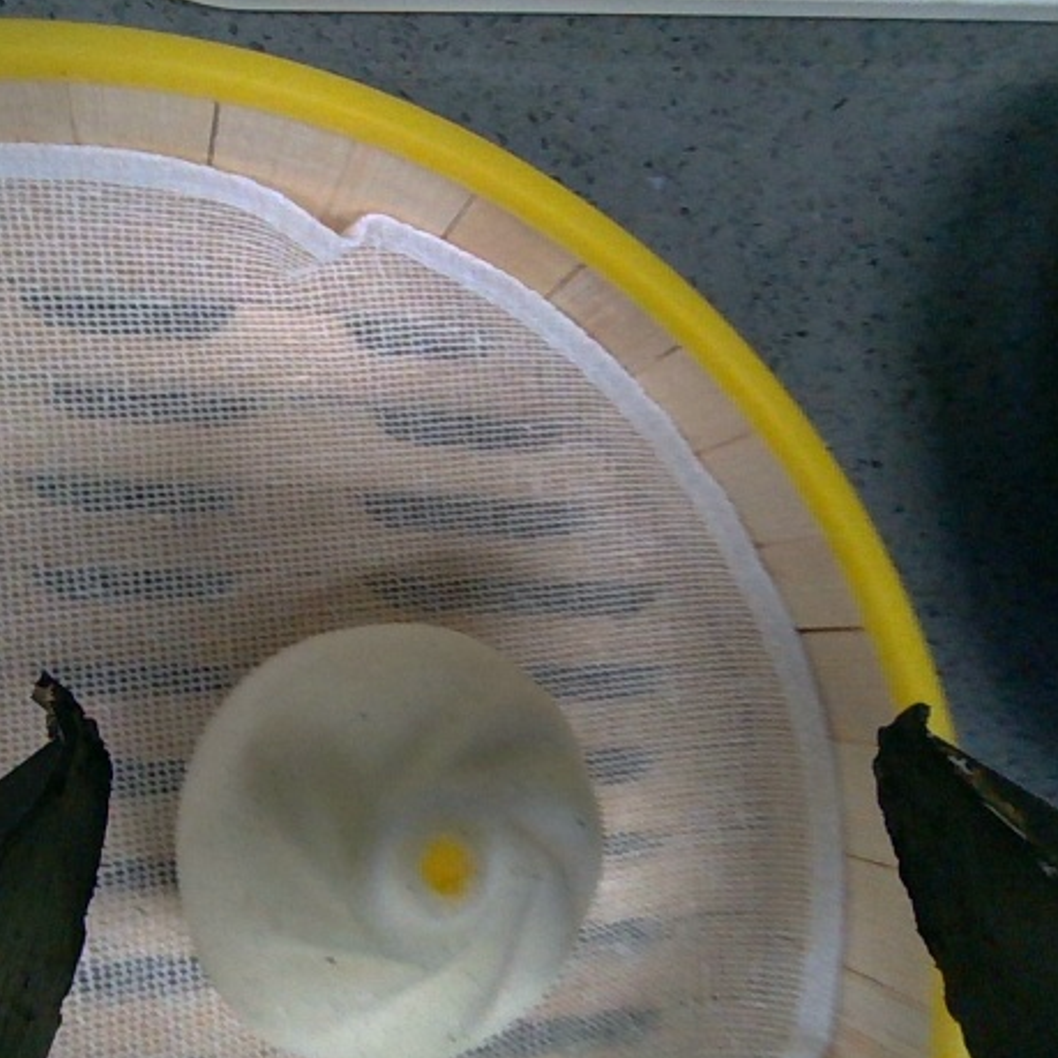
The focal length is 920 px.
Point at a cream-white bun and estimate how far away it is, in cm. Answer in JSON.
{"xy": [383, 849], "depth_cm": 9.8}
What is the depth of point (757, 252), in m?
0.200
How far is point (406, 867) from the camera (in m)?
0.098
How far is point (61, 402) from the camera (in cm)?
13.0
